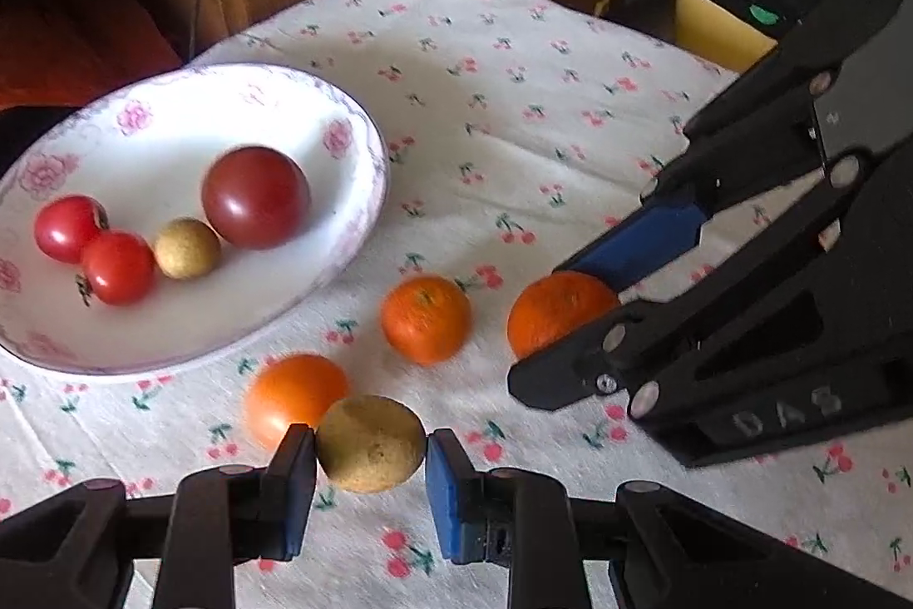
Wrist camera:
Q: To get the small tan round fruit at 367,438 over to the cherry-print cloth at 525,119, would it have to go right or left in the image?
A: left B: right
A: B
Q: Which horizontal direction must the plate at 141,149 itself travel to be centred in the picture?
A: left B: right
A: B
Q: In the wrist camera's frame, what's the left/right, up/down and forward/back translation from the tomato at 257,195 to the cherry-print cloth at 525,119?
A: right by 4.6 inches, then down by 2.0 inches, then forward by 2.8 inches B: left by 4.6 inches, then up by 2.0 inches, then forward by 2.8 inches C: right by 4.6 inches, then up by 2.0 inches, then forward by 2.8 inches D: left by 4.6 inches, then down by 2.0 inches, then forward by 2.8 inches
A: C
